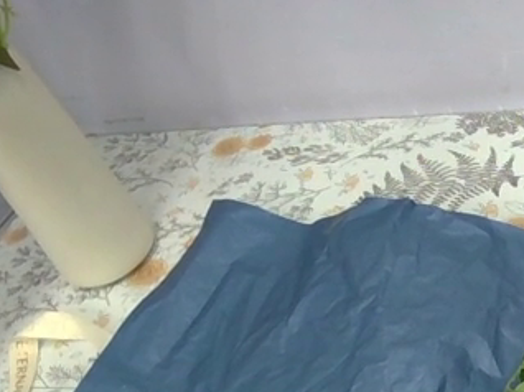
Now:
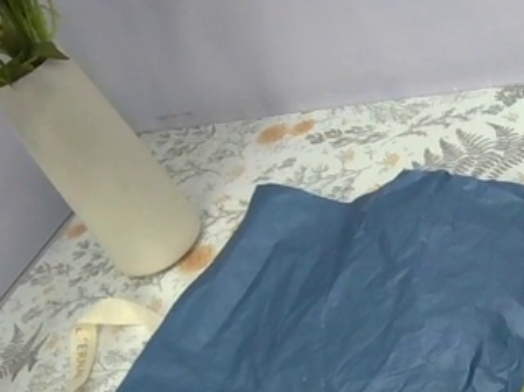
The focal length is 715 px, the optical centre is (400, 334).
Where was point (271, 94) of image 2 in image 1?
[227, 105]
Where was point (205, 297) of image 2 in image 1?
[157, 314]
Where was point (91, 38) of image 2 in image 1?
[39, 34]
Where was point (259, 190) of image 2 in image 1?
[215, 205]
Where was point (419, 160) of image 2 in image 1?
[379, 184]
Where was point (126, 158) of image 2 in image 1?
[77, 167]
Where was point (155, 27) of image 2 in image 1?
[109, 29]
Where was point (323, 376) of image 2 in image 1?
out of view
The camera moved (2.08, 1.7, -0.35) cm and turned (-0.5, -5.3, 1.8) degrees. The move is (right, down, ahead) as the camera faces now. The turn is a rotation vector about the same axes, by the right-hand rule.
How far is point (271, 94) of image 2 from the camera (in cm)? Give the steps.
Match in image 1: (227, 105)
Lens distortion: small
With the camera's turn undone = (227, 105) rotated by (0.5, 5.3, -1.8) degrees = (288, 107)
Disparity in x = 288 − 271 = 17 px
Pixels from centre = 288 − 400 = -112 px
Depth = (focal length × move right − pixels from centre × move ahead) / disparity = (715 × 2.08 − (-112) × (-0.35)) / 17 = (1487.2 − 39.2) / 17 = 1448 / 17 = 85.2 cm
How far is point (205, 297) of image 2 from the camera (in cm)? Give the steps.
Match in image 1: (157, 314)
Lens distortion: small
With the camera's turn undone = (157, 314) rotated by (0.5, 5.3, -1.8) degrees = (228, 315)
Disparity in x = 228 − 205 = 23 px
Pixels from centre = 228 − 400 = -172 px
Depth = (focal length × move right − pixels from centre × move ahead) / disparity = (715 × 2.08 − (-172) × (-0.35)) / 23 = (1487.2 − 60.2) / 23 = 1427 / 23 = 62.0 cm
